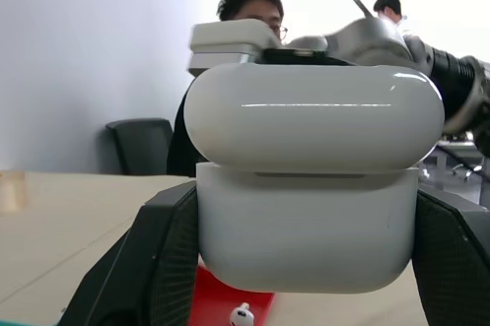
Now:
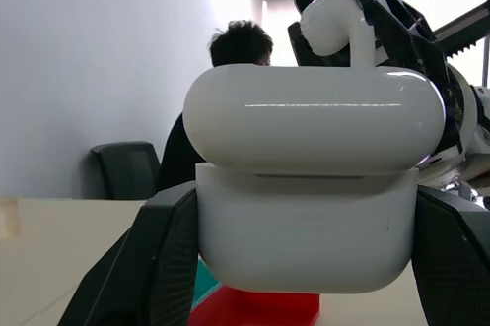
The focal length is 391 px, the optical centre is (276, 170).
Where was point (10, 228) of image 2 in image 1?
[18, 200]
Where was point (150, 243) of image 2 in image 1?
on the gripper
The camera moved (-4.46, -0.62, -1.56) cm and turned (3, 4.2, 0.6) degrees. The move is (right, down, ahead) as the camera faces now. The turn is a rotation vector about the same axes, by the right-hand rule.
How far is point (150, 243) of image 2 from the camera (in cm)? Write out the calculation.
Same point in image 1: it moves with the camera, so can't triangulate
Depth ~ 6.7 cm
